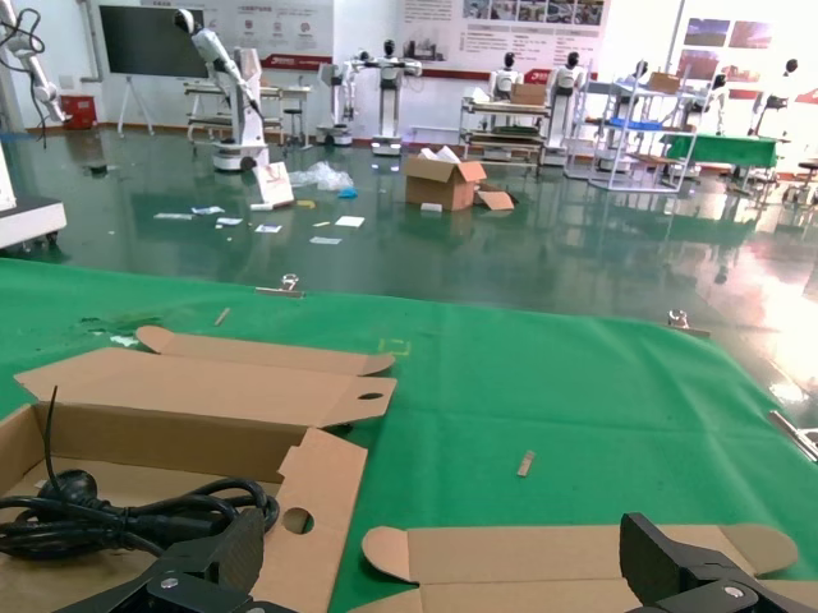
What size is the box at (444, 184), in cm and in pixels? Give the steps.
Real span ≈ 56.3 cm
Endpoints: (406, 181), (475, 187)
Span in pixels = √((475 - 406)² + (187 - 181)²) = 69 px
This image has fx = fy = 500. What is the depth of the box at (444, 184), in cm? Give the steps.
Distance from the camera = focal length · real span / span in pixels = 500 · 56.3 / 69 = 408.0 cm
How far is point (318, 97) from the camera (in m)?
5.91
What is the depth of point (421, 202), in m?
4.10
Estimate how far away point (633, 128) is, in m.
5.04
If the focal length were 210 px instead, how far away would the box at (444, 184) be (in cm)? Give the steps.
Distance from the camera = focal length · real span / span in pixels = 210 · 56.3 / 69 = 171.3 cm
